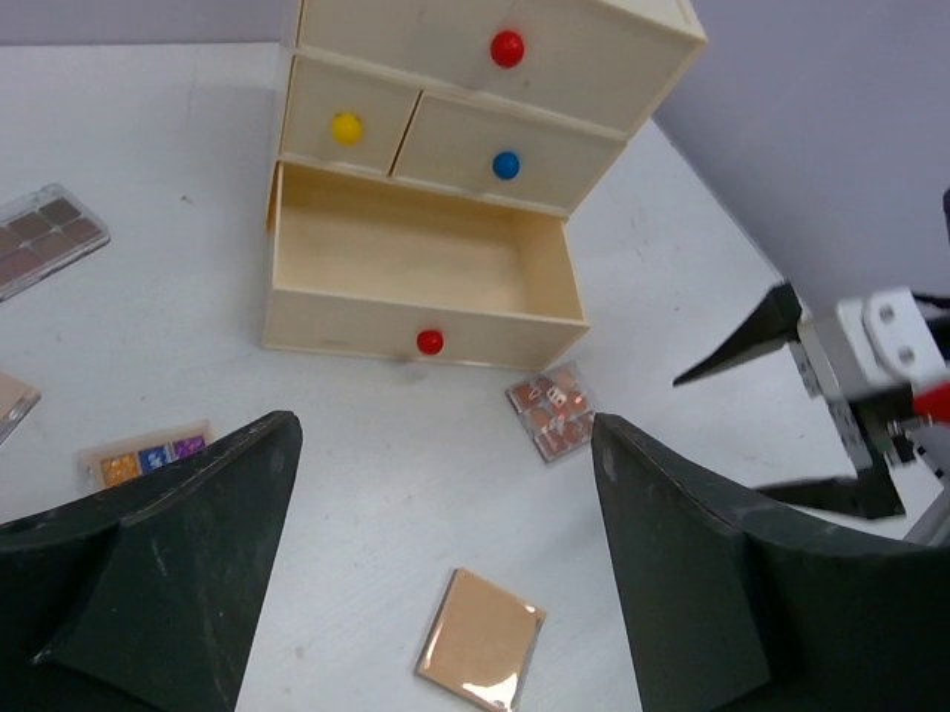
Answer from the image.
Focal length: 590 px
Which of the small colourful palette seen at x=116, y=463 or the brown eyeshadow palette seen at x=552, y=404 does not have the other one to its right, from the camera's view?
the brown eyeshadow palette
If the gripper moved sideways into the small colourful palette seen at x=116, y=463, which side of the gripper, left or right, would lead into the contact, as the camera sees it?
left
